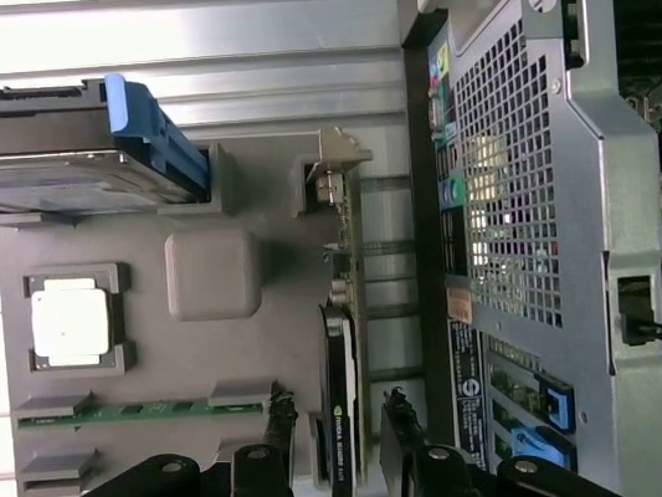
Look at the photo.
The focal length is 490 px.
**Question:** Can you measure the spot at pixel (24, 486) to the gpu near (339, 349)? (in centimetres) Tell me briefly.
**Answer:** Just about 20.2 centimeters.

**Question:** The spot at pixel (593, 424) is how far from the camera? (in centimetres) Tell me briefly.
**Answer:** Approximately 14.9 centimeters.

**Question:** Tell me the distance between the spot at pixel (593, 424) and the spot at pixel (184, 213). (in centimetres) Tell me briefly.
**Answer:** Just about 20.3 centimeters.

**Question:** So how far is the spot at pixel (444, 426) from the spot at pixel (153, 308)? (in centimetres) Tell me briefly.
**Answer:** ~18.9 centimeters

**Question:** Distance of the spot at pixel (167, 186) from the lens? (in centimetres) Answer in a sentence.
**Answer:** I'd estimate 20.6 centimeters.

